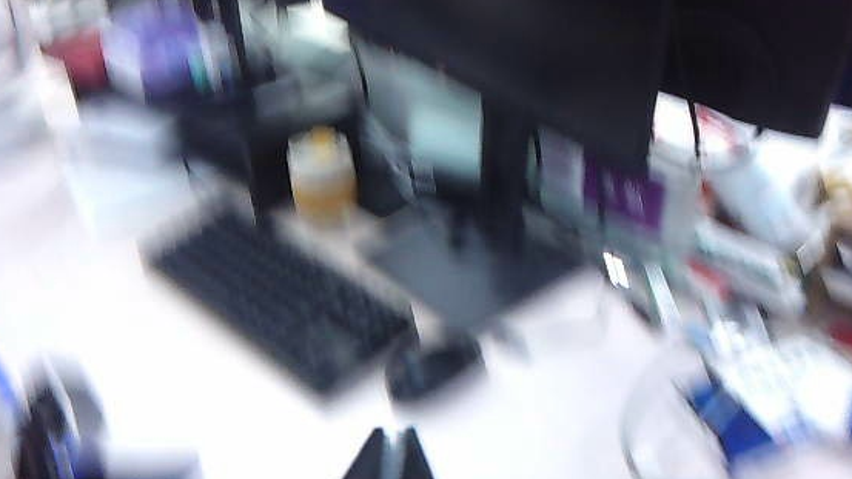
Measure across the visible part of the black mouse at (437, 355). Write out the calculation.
Physical span ≈ 10.3 cm
Edge pixels: (387, 385), (470, 337)
Apparent span = √((470 - 387)² + (385 - 337)²) = 96 px
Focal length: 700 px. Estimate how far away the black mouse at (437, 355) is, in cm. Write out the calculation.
Depth = focal length · physical span / apparent span = 700 · 10.3 / 96 = 75.1 cm
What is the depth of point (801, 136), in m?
0.786
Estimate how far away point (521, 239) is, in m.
0.926
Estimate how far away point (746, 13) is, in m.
0.768
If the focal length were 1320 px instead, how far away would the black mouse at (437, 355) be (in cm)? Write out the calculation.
Depth = focal length · physical span / apparent span = 1320 · 10.3 / 96 = 141.6 cm
